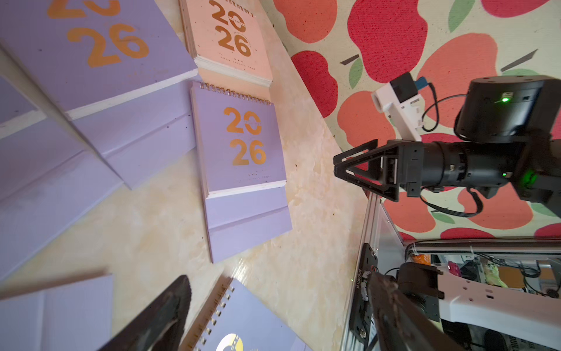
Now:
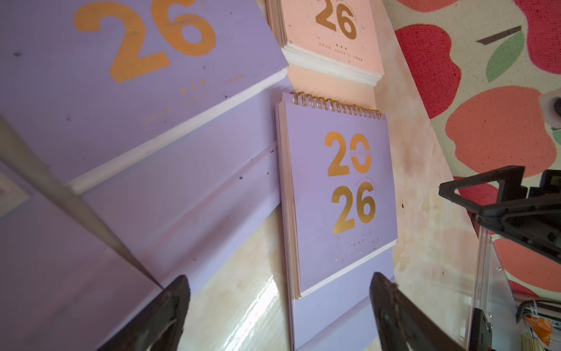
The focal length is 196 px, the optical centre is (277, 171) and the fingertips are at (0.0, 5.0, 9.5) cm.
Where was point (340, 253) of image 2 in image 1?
[237, 177]
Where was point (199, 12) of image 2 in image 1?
[137, 35]
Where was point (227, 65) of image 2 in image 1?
[156, 64]
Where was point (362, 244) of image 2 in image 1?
[255, 176]
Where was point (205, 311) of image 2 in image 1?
[148, 197]
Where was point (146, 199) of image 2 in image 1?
[109, 129]
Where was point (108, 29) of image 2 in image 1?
[85, 41]
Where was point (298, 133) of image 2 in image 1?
[204, 105]
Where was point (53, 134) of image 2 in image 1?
[59, 88]
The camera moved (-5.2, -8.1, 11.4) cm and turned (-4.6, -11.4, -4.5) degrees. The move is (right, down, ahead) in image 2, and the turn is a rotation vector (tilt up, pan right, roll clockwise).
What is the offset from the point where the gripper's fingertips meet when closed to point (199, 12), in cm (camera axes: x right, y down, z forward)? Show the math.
Same point in image 1: (137, 35)
Lens distortion: small
Corrected for the turn = (137, 35) rotated by (4.6, 11.4, 4.5) degrees = (194, 18)
Shift in y = 18 − 12 = 6 px, too small to triangulate
Estimated depth ≈ 12.3 cm
Right of the camera ≈ -4.9 cm
Down from the camera ≈ -9.4 cm
From the fingertips = (right, down, depth) − fingertips = (-4.9, -9.4, 12.3) − (0.0, 5.0, 9.5) = (-4.9, -14.4, 2.8) cm
Would the fingertips close on that exact spot? no
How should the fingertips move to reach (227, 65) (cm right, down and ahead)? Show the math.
Same point in image 1: (156, 64)
Lens distortion: small, but non-square pixels can throw off triangulation
Estimated depth ≈ 13.0 cm
Right of the camera ≈ -3.3 cm
Down from the camera ≈ -6.6 cm
From the fingertips = (right, down, depth) − fingertips = (-3.3, -6.6, 13.0) − (0.0, 5.0, 9.5) = (-3.3, -11.6, 3.5) cm
Would the fingertips close on that exact spot? no
